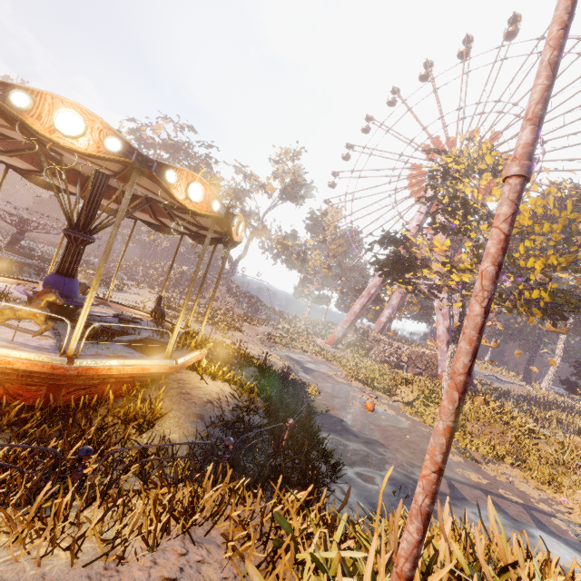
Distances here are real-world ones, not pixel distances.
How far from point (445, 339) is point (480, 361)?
202 ft

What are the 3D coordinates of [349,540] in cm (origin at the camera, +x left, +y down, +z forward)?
(-74, 318, 369)

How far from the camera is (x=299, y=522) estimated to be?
12.3ft

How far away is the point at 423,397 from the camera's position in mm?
19719

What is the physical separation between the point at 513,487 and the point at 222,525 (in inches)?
485

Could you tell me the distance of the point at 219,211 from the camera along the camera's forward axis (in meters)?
6.26

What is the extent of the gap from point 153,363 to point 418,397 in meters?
18.9

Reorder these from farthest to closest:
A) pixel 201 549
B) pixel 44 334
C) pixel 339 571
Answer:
pixel 44 334 → pixel 201 549 → pixel 339 571

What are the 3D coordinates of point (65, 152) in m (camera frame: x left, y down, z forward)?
(4.02, -2.48, 5.20)

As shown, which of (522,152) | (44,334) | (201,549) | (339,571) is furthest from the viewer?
(44,334)

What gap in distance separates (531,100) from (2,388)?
25.1ft

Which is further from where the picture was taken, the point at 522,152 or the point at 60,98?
the point at 60,98

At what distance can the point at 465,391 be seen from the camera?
7.87ft

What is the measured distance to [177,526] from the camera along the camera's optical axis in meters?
3.42

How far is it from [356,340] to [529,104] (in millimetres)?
38603

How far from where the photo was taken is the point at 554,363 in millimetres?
14617

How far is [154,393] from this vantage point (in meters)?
6.15

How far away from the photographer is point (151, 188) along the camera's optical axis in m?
5.91

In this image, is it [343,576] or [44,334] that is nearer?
[343,576]

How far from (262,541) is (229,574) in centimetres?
62

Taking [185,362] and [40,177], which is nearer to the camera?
[185,362]

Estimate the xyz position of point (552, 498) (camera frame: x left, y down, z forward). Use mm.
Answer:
(-9840, 7827, 10914)

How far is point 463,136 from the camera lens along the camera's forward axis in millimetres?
21703
